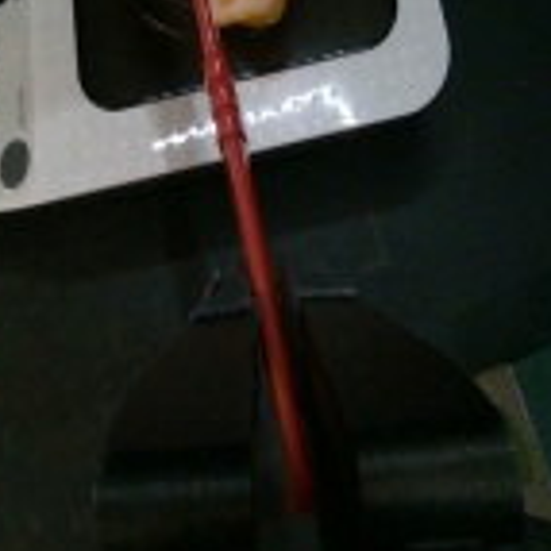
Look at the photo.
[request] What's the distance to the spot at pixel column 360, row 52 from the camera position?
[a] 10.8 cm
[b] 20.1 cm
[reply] b
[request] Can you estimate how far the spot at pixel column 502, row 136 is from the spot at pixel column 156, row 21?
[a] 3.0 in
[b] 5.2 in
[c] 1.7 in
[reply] b
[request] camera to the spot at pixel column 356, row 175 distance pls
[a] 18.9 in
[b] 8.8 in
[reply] b
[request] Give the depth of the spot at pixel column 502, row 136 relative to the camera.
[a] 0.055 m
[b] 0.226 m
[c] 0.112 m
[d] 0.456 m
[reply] b
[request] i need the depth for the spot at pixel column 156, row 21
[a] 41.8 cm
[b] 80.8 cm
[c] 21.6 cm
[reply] c
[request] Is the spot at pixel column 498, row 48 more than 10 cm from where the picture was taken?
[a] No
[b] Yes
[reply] b
